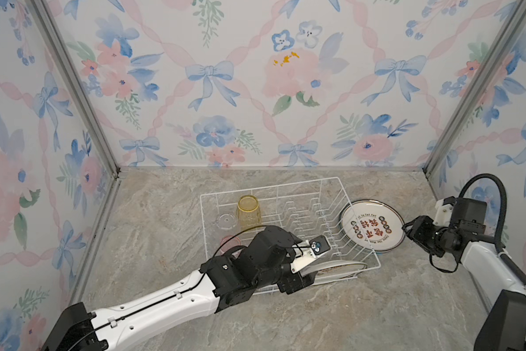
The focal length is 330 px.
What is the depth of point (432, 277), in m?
0.958
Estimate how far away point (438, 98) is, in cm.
104.1
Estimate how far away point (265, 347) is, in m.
0.836
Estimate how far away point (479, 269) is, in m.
0.583
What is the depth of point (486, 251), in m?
0.593
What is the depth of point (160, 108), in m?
1.069
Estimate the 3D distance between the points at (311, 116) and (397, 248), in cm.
49.8
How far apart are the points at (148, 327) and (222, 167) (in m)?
0.865
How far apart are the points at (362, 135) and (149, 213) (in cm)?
78.4
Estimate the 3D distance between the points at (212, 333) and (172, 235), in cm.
34.0
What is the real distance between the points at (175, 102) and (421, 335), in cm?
97.4
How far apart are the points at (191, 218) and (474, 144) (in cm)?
92.6
